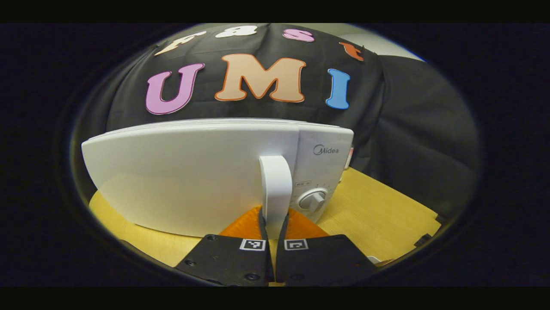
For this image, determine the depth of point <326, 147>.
approximately 13.1 cm
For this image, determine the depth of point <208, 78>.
approximately 40.9 cm
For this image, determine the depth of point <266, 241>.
approximately 7.1 cm
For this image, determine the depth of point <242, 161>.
approximately 11.2 cm
